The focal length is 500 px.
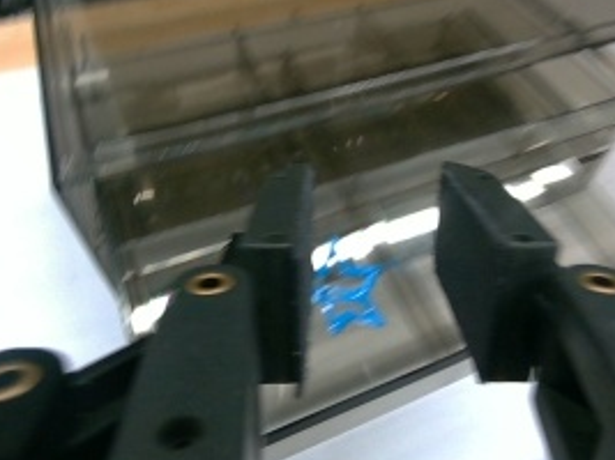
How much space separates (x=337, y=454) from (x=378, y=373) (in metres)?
0.037

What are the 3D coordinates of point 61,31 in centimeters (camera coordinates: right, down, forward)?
(-9.2, -7.5, 19.3)

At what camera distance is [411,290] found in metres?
0.238

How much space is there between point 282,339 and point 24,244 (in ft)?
0.711

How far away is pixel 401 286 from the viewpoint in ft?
0.785

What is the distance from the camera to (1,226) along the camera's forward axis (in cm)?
26.3

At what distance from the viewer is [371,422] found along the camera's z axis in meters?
0.202

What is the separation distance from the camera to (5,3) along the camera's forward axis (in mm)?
1494

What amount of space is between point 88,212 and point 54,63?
57 millimetres

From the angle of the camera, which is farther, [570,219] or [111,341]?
[570,219]

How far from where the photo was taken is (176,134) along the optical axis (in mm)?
147

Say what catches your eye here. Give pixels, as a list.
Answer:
- box [360, 79]

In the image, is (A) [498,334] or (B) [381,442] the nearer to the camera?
(A) [498,334]

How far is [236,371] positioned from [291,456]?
15.1 cm

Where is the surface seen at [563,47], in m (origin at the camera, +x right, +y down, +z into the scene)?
(0.094, -0.068, 0.177)

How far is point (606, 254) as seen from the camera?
0.251 meters

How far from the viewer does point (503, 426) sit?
0.200 metres

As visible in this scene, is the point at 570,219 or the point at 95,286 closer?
the point at 95,286
